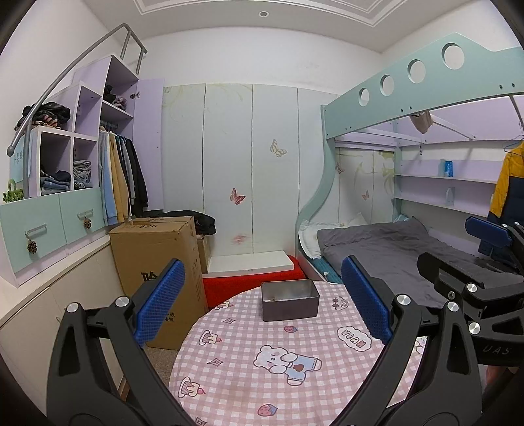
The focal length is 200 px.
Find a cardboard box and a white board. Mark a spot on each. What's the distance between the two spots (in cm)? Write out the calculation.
Cardboard box: pixel (204, 240), depth ~ 139.8 cm
White board: pixel (275, 113), depth ~ 158.2 cm
Offset in the image plane ~ 114.3 cm
Depth offset = 158.2 - 139.8 = 18.4 cm
Total distance = sqrt(offset in the image plane**2 + depth offset**2) = sqrt(114.3**2 + 18.4**2) = 115.8 cm
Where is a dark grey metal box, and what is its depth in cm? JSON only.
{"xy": [286, 300], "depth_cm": 43.9}
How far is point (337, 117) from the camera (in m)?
1.397
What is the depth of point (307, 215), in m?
1.712
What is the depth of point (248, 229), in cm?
167.6
